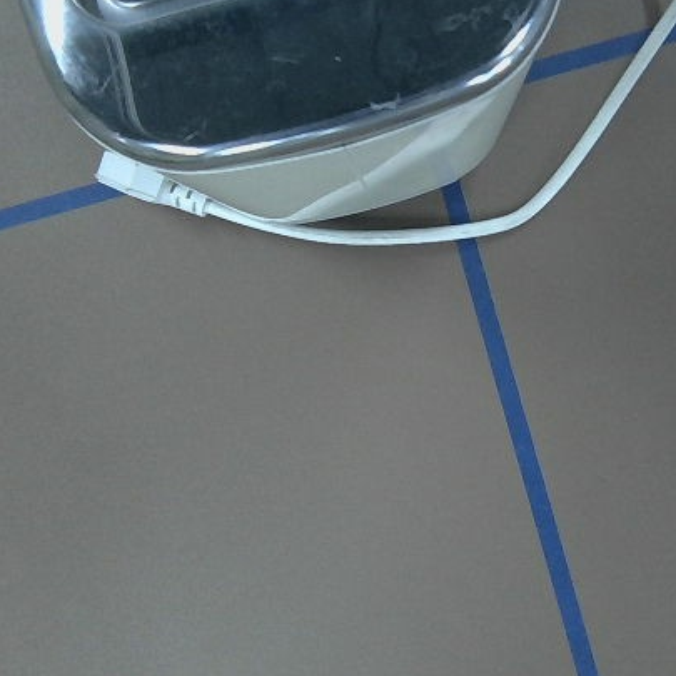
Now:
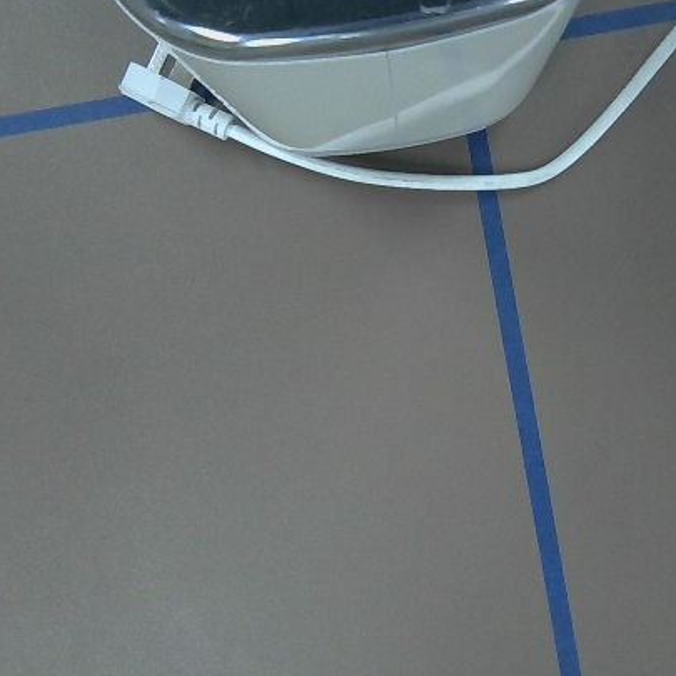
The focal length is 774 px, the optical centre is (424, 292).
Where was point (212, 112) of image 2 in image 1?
[189, 192]
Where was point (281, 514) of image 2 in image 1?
[295, 577]
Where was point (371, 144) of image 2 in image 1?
[344, 208]
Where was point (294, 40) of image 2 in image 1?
[253, 147]
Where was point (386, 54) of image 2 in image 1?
[343, 148]
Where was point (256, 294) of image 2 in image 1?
[249, 362]
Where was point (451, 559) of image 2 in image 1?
[467, 605]
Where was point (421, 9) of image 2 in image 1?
[371, 105]
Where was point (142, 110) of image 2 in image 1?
[120, 195]
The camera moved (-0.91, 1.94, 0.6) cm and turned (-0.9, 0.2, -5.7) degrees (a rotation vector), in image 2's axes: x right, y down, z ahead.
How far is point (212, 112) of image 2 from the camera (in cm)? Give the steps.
Match in image 1: (189, 192)
Lens distortion: small
With the camera's turn undone = (189, 192) rotated by (0.9, -0.2, 5.7) degrees = (197, 156)
Disparity in y = 156 - 112 = 44 px
Pixels from centre = 156 - 292 = -136 px
Depth = (focal length * move down - pixels from centre * move ahead) / disparity = (774 * 1.94 - (-136) * 0.6) / 44 = (1501.56 - (-81.6)) / 44 = 1583.16 / 44 = 36.0 cm
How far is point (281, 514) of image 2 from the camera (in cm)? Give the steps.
Match in image 1: (295, 577)
Lens distortion: small
With the camera's turn undone = (295, 577) rotated by (0.9, -0.2, 5.7) degrees = (266, 549)
Disparity in y = 549 - 514 = 35 px
Pixels from centre = 549 - 292 = 257 px
Depth = (focal length * move down - pixels from centre * move ahead) / disparity = (774 * 1.94 - 257 * 0.6) / 35 = (1501.56 - 154.2) / 35 = 1347.36 / 35 = 38.5 cm
